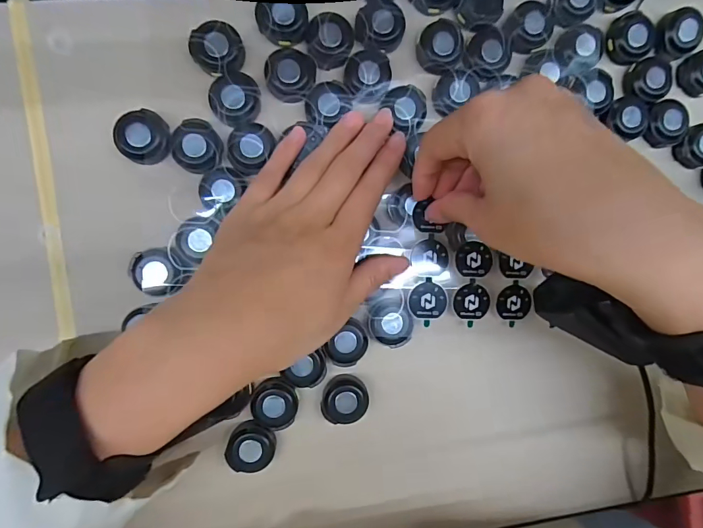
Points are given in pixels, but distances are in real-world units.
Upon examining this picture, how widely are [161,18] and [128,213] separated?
0.12 metres

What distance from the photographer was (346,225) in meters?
0.22

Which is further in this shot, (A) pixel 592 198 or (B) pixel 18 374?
(B) pixel 18 374

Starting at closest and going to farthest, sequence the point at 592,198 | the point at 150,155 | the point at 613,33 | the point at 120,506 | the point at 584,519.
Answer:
the point at 592,198, the point at 120,506, the point at 150,155, the point at 613,33, the point at 584,519

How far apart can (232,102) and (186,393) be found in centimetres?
16.9

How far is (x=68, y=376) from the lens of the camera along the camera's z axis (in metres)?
0.17

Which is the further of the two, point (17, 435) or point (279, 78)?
point (279, 78)

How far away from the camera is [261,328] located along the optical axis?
181mm

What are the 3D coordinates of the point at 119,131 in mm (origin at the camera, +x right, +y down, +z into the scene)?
(-135, -77, 237)

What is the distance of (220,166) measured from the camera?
0.792 ft

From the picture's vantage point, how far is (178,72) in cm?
24.4

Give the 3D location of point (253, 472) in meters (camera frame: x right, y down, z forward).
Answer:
(-0.062, 0.132, 0.251)

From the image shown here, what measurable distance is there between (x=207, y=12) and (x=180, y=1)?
0.01 meters

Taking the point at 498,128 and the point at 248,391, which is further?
the point at 248,391

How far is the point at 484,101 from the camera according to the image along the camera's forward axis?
166mm

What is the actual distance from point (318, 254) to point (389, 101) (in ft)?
0.38

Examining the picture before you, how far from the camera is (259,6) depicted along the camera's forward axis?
0.798 ft

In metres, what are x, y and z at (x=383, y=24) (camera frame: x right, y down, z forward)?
(0.020, -0.148, 0.250)

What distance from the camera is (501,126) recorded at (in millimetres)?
161

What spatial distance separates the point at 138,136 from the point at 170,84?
0.04m

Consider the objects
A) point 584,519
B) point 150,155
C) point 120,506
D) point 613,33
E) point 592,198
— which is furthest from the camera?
point 584,519

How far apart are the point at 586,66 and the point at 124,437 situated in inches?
12.97

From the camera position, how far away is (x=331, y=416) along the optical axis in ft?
0.82
